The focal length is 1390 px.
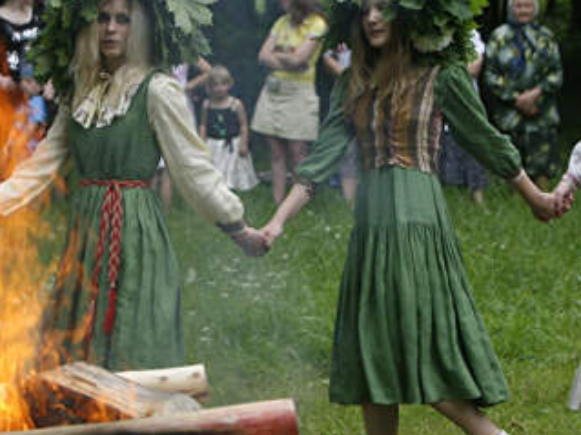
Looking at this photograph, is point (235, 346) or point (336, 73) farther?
point (336, 73)

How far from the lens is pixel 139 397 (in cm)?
416

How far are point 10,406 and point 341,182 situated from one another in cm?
962

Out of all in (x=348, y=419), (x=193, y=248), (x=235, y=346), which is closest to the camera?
(x=348, y=419)

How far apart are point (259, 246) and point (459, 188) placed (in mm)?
8160

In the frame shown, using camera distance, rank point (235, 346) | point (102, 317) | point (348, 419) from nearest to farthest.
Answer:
1. point (102, 317)
2. point (348, 419)
3. point (235, 346)

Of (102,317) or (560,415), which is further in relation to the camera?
(560,415)

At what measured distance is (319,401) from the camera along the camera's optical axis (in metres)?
7.60

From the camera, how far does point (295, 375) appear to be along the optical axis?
8177 mm

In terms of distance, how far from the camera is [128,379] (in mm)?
4349

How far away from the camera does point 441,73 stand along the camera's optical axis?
19.3 feet

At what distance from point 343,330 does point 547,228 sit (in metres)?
6.05

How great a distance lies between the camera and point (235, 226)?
570 cm

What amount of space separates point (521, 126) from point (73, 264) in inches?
345

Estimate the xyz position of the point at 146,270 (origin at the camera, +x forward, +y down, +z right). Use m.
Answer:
(5.46, 0.21, -0.57)

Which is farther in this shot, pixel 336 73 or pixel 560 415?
pixel 336 73

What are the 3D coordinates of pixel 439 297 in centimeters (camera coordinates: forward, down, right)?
(574, 33, 61)

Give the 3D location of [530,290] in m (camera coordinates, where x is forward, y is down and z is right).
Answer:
(9.76, 0.50, 1.66)

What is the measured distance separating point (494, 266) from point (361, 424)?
10.9 ft

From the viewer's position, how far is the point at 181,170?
5.54 m

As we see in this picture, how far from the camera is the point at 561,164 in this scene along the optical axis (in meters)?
15.9

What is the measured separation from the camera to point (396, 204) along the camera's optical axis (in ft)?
19.0

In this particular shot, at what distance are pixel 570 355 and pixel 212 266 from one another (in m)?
3.27
